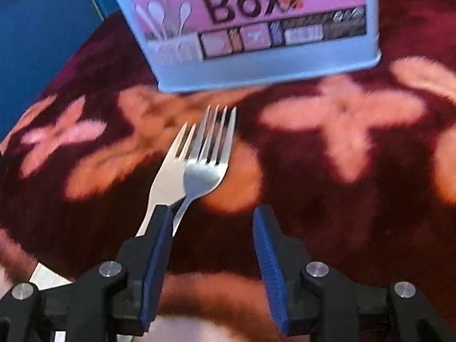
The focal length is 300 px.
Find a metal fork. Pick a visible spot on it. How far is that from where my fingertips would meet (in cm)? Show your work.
Where the fingertips would meet: pixel (213, 220), depth ~ 12.9 cm
Metal fork: pixel (208, 159), depth ~ 17.4 cm
Ahead = object depth - fingertip depth = 17.4 - 12.9 = 4.5 cm
Right of the fingertips ~ -0.2 cm
Down from the fingertips ~ -2.4 cm
Distance = sqrt(ahead**2 + right**2 + down**2) = sqrt(4.5**2 + (-0.2)**2 + (-2.4)**2) = 5.1 cm
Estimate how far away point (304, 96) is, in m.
0.195
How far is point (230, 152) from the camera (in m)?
0.175
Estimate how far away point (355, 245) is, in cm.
11.4
